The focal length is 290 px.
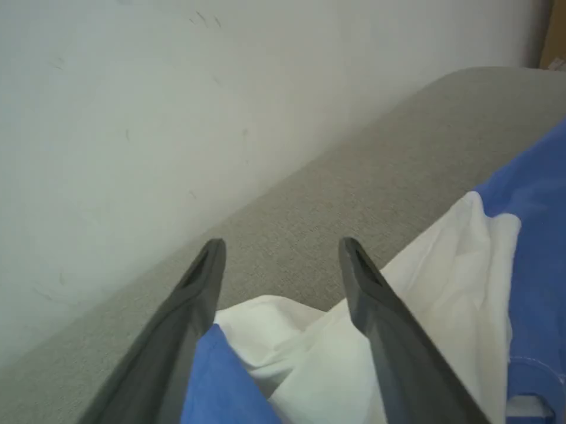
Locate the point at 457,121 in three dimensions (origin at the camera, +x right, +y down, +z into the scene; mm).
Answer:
(251, -130, 403)

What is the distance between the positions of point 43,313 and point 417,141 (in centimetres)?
54.3

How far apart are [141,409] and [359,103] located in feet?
1.840

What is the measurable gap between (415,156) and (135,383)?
0.377m

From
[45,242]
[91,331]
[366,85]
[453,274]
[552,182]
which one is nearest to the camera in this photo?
[453,274]

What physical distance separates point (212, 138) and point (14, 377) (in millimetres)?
356

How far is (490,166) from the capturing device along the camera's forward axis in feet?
1.004

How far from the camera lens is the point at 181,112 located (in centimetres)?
40.6

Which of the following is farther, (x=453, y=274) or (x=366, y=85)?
(x=366, y=85)

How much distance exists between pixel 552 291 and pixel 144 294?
1.163 feet

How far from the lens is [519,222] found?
219 millimetres

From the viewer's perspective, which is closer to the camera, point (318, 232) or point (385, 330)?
point (385, 330)

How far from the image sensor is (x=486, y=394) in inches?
5.72

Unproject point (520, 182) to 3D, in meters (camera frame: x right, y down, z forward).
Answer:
(0.219, -0.027, 0.255)

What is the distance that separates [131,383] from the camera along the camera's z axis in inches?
2.20

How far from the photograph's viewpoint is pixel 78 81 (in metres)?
0.323

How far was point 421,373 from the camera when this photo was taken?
0.057 metres

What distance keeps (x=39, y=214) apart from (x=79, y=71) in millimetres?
170

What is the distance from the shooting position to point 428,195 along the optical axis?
0.296 m

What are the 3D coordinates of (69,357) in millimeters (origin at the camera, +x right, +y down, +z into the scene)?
(-203, 139, 278)

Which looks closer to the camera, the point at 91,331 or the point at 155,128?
the point at 91,331

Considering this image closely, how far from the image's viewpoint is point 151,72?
36.5 centimetres

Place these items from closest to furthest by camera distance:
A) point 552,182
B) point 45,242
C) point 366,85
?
point 552,182 < point 45,242 < point 366,85
